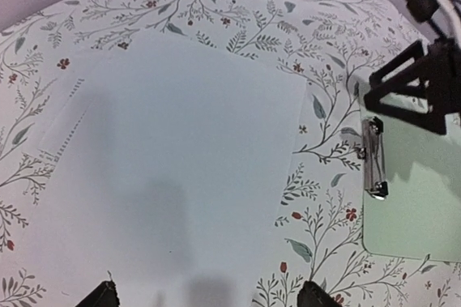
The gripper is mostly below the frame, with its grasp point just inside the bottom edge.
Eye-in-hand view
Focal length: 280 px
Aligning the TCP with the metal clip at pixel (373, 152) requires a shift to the right.
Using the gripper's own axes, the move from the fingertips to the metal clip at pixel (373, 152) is 18.8 cm to the right, 2.6 cm down and 19.3 cm forward.
